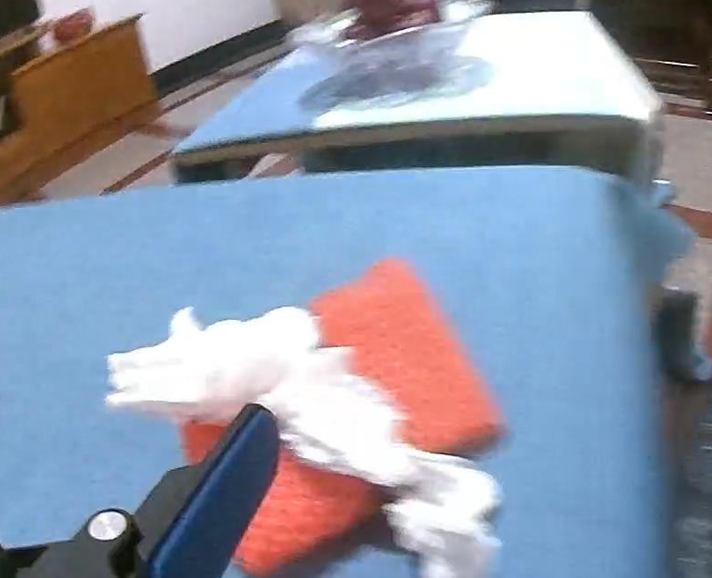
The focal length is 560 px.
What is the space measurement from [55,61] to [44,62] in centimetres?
6.3

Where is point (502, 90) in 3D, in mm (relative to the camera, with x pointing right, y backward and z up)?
(166, -613, 234)

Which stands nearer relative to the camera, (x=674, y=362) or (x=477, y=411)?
(x=477, y=411)

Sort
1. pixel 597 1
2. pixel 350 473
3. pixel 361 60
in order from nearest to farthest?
pixel 350 473
pixel 361 60
pixel 597 1

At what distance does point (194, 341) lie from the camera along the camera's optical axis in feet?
0.817

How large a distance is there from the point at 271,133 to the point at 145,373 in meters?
0.462

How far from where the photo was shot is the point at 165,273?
1.456 ft

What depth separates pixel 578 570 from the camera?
0.606ft

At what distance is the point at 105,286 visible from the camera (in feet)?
1.483

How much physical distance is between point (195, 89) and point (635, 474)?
3.497 m

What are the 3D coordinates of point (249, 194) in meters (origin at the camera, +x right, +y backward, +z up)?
(-0.103, -0.520, 0.086)

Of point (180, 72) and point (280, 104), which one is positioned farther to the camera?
point (180, 72)

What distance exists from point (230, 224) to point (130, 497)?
0.875ft

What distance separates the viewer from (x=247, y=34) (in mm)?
3670

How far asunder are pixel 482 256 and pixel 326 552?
0.217 meters

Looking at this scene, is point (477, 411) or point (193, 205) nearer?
point (477, 411)

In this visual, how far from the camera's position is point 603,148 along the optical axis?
0.530 meters

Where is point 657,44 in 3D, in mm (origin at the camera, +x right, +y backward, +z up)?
(1116, -1762, 947)

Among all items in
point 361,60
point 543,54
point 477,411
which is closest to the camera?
point 477,411

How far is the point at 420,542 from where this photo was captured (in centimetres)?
18.6

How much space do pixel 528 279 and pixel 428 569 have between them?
201mm

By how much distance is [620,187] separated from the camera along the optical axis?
41.8cm

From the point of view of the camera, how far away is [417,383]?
0.261 meters
